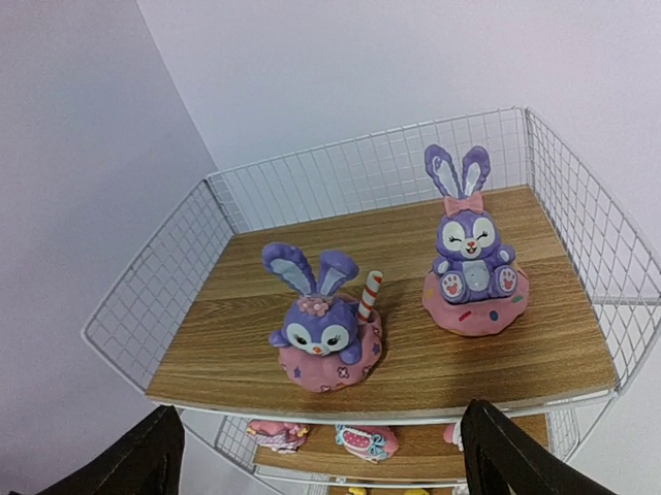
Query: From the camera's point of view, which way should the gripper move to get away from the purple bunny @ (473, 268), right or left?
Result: Left
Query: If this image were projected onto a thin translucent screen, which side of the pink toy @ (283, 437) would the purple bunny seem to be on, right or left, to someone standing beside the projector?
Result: Right
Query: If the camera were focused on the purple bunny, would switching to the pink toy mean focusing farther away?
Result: Yes
